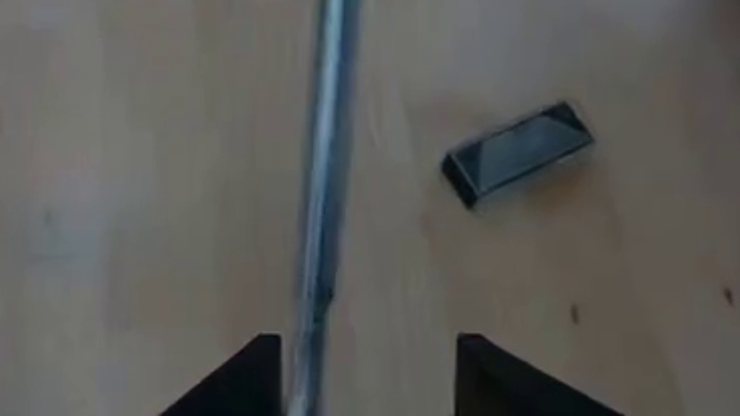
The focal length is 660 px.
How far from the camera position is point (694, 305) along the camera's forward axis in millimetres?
282

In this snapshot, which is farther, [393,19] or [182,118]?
[393,19]

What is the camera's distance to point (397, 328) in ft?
0.821

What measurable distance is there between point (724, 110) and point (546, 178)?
105 millimetres

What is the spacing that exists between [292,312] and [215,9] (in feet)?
0.479

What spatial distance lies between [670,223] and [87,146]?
0.248 metres

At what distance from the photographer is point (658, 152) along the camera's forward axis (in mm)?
313

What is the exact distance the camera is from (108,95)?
26.7 centimetres

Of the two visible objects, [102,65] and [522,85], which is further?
[522,85]

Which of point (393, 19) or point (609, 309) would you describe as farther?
point (393, 19)

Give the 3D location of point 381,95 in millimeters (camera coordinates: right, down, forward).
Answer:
(4, -49, 295)

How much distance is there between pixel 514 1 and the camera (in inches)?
13.20

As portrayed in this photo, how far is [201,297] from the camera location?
0.239 m

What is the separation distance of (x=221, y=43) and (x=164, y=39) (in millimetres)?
25

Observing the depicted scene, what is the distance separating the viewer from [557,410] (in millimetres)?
76

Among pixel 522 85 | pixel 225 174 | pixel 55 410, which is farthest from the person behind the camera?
pixel 522 85

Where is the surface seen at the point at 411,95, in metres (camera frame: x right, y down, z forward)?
(0.018, -0.050, 0.298)

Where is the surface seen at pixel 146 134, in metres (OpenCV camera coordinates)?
(-0.092, -0.030, 0.263)

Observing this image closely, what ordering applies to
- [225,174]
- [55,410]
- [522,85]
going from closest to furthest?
[55,410]
[225,174]
[522,85]

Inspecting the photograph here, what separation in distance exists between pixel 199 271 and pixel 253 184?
0.043 meters

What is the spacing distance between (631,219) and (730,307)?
0.053 meters

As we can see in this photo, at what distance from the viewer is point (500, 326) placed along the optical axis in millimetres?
260

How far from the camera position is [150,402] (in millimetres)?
219
